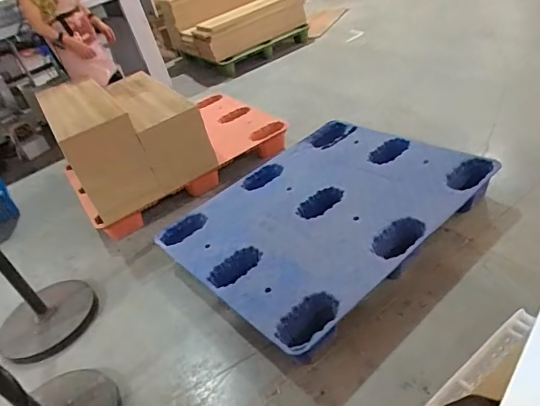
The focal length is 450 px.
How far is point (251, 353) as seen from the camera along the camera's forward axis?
1.542 m

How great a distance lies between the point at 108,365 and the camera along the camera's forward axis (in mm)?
1676

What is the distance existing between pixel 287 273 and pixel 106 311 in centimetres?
92.0

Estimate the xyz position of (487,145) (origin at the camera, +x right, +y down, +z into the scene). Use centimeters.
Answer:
(112.1, -29.7, 230.1)

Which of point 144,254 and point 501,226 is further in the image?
point 144,254

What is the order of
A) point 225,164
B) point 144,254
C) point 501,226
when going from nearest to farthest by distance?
point 501,226 → point 144,254 → point 225,164

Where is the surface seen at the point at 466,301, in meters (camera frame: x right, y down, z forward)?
(0.664, 0.333, 1.510)

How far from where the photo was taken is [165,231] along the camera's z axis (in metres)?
2.020

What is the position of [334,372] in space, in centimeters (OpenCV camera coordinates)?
(20.8, 54.6, 144.8)

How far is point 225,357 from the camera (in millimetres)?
1553

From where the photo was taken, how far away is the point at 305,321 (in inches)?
58.29

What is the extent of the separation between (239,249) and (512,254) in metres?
1.020

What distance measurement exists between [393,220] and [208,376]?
0.876m

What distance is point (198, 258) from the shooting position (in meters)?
1.859

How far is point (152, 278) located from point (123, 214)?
1.426 ft

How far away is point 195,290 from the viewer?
1856 mm

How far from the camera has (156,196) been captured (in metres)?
2.300

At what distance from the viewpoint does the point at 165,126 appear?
2203 mm

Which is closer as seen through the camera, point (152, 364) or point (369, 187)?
point (152, 364)

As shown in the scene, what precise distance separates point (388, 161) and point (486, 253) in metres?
0.619

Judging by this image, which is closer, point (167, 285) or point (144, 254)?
point (167, 285)

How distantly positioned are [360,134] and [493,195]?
706 millimetres

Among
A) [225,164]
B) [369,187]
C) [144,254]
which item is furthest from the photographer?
[225,164]
